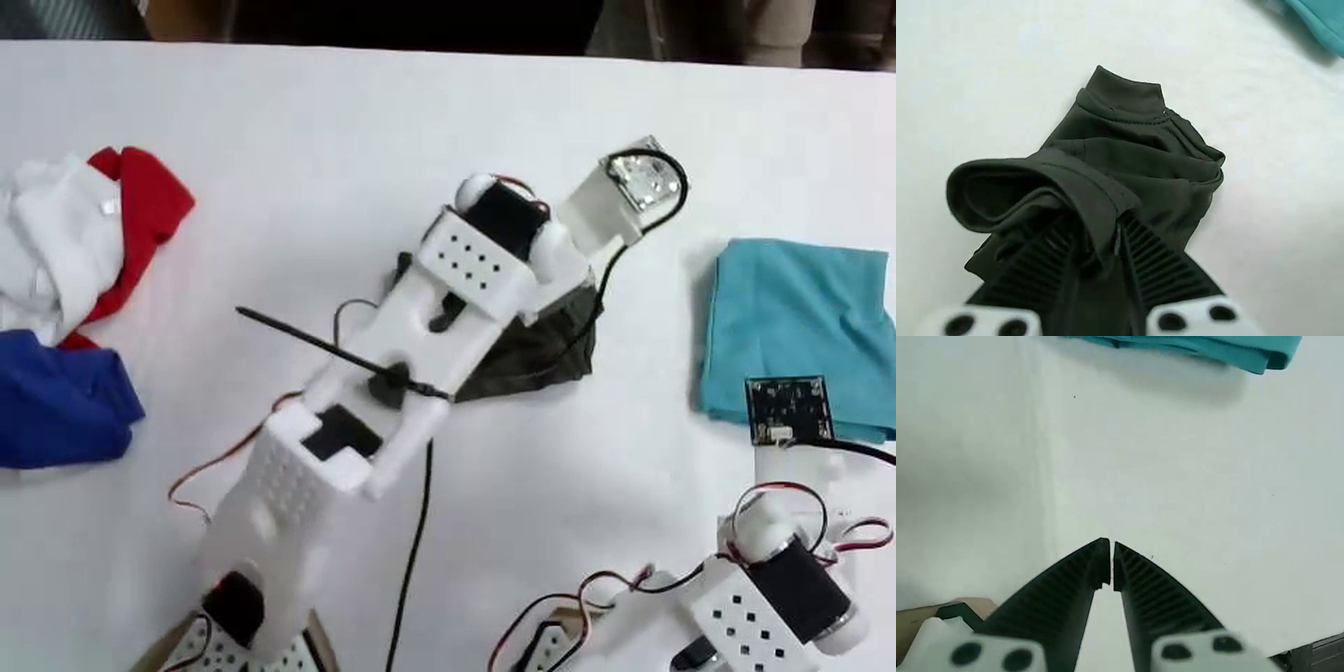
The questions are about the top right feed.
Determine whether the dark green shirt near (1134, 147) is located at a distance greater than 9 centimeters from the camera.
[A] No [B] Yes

B

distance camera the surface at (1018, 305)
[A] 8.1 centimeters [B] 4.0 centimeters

A

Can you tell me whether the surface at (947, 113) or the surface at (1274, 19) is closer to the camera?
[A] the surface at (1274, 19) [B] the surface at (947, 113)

A

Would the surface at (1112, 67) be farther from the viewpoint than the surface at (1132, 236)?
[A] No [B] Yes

B

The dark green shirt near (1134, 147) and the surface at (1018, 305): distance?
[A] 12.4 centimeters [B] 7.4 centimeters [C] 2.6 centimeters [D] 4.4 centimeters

A

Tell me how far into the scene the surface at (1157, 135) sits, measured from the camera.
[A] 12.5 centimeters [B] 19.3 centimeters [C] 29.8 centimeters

B

